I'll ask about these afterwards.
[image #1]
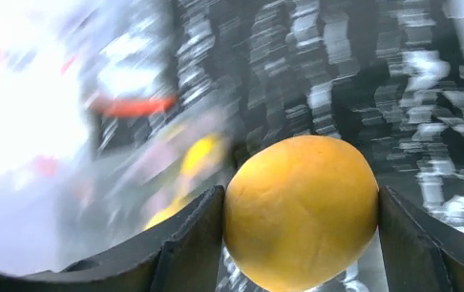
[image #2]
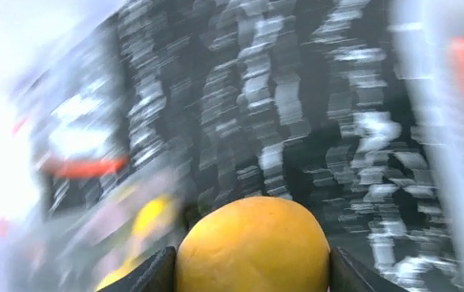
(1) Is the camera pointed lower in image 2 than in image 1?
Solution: no
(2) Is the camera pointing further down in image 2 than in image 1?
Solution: no
